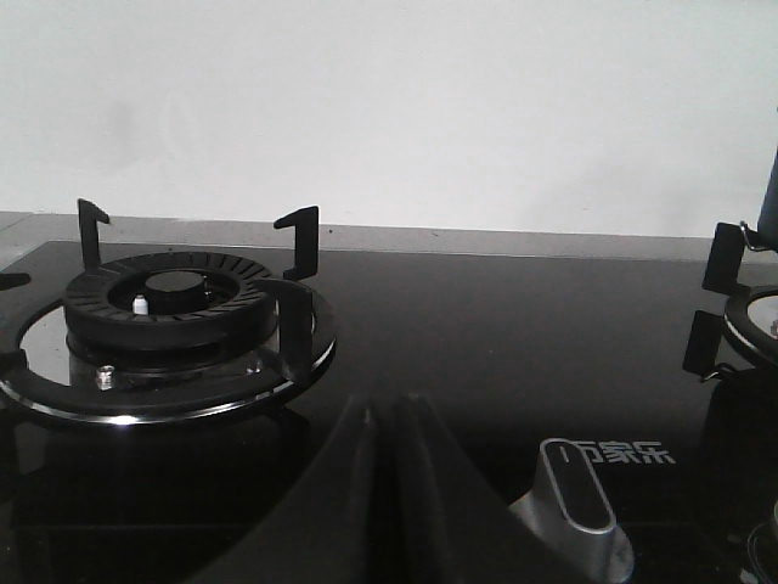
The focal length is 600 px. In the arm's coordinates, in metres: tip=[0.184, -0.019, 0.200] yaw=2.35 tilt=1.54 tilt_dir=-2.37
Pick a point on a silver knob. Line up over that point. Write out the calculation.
Silver knob: at (565, 510)
Spot straight below the gripper: below the image
Offset right in the image ≈ 0.056 m
Offset up in the image ≈ 0.041 m
Image right, in the arm's axes = (cos(yaw), sin(yaw)) = (cos(2.35), sin(2.35)) = (-0.703, 0.711)
Image up, in the arm's axes = (-sin(yaw), cos(yaw)) = (-0.711, -0.703)
Move = offset right × image right + offset up × image up = 0.056 × (-0.703, 0.711) + 0.041 × (-0.711, -0.703) = (-0.069, 0.011) m
New position = tip + move = (0.184, -0.019) + (-0.069, 0.011) = (0.115, -0.008) m
Length of the move = √((-0.069)² + 0.011²) = 0.070 m
Lined up to begin with (within 0.02 m)? 0.070 ≥ 0.02, so no
